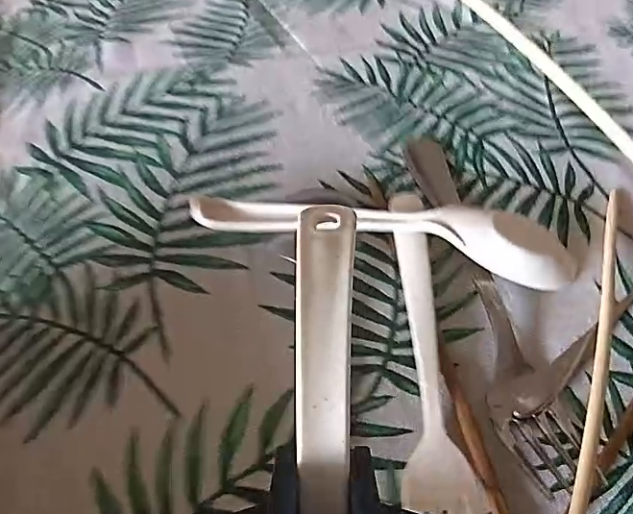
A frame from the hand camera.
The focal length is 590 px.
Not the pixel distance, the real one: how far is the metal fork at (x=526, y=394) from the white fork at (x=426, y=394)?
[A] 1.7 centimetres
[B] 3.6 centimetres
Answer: B
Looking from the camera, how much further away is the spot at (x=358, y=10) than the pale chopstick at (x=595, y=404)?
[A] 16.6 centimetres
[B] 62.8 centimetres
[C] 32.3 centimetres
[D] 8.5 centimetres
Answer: A
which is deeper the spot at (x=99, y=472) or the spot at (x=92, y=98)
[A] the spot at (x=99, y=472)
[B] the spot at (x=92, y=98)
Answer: B
